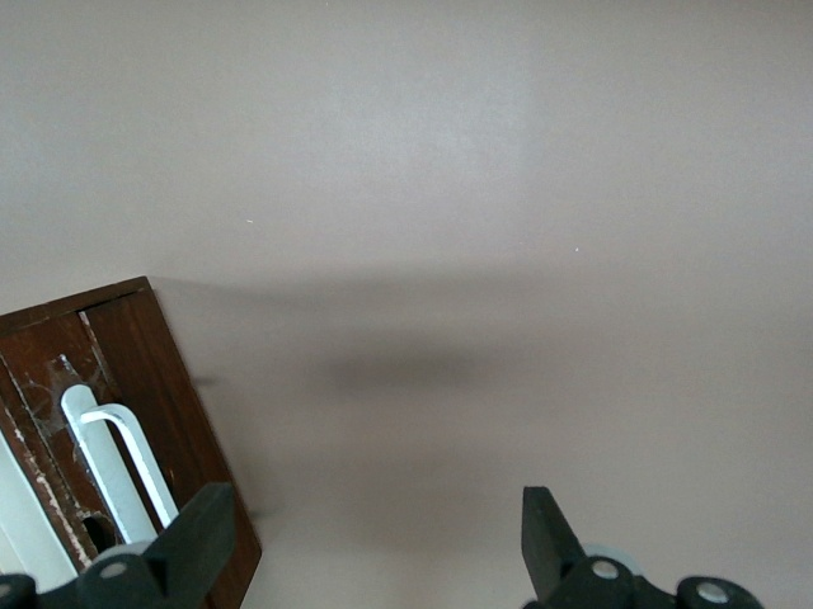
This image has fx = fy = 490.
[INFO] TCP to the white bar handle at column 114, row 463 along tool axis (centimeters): 20.7
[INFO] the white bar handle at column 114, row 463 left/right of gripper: left
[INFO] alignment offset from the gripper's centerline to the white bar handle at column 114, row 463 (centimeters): left by 21.8 and down by 10.2
